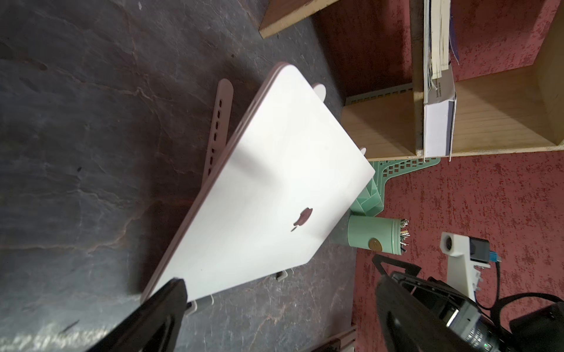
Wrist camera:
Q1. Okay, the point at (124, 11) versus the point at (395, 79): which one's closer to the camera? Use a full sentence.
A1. Of the point at (124, 11) and the point at (395, 79), the shallower in depth is the point at (124, 11).

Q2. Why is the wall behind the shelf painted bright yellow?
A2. The wall isn't yellow; it is a dark red.

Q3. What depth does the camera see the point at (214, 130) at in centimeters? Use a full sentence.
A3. In camera coordinates, the point at (214, 130) has a depth of 23.9 cm.

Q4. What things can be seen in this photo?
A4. There is a closed laptop, a green cup holding thin sticks, a green plastic rack, a wooden shelf with books, a white device and some black cables.

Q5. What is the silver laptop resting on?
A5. A dark marbled surface

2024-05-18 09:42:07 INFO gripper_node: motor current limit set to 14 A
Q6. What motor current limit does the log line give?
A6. The log line gives a motor current limit of 14 A.

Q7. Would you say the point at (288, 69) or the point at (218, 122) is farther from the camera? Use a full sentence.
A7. Looking at the point at (288, 69) and the point at (218, 122), the one further back is the point at (218, 122).

